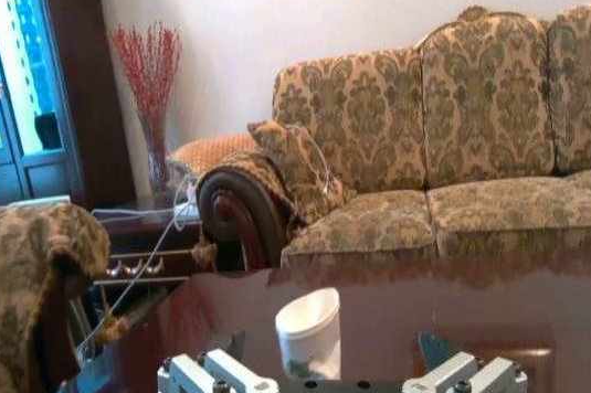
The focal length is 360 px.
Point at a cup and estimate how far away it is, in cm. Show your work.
Position in the image: (310, 332)
Endpoints: (278, 335), (341, 333)
Apparent size = sqrt((341 - 278)^2 + (335 - 333)^2) = 63 px
Actual size: about 6.7 cm
Depth = focal length * actual size / apparent size = 360 * 6.7 / 63 = 38.3 cm
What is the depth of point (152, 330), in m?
0.639
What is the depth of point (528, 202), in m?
1.118
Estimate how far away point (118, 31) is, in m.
2.004
